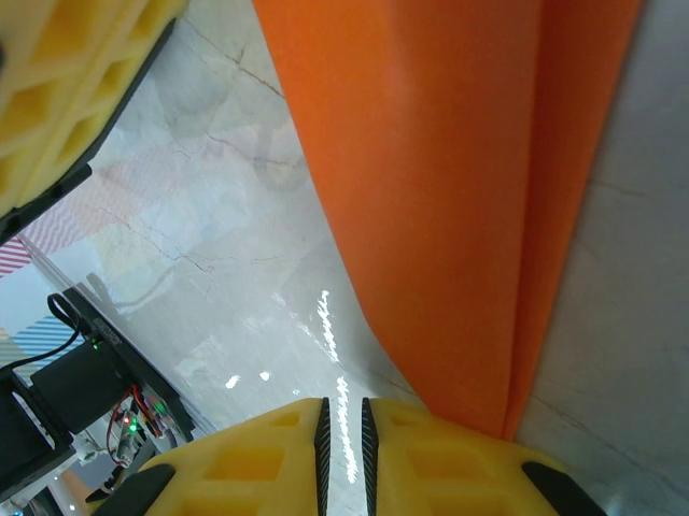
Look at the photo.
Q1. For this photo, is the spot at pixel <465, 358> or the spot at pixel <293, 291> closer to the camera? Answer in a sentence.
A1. From the camera's viewpoint, the closer of the spot at pixel <465, 358> and the spot at pixel <293, 291> is the spot at pixel <465, 358>.

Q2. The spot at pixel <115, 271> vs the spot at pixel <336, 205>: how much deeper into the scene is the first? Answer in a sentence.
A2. From the camera, the spot at pixel <115, 271> is more distant than the spot at pixel <336, 205> by 156 mm.

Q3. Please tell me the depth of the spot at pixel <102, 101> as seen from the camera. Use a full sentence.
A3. The camera's distance to the spot at pixel <102, 101> comes out to 63 mm.

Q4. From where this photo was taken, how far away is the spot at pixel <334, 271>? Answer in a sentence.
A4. Measured from the camera, the spot at pixel <334, 271> is 81 mm away.

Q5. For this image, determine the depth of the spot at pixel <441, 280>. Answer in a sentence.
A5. The estimated depth of the spot at pixel <441, 280> from the camera is 60 mm.

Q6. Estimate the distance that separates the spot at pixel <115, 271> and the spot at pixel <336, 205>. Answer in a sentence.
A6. The distance separating the spot at pixel <115, 271> and the spot at pixel <336, 205> is roughly 196 mm.

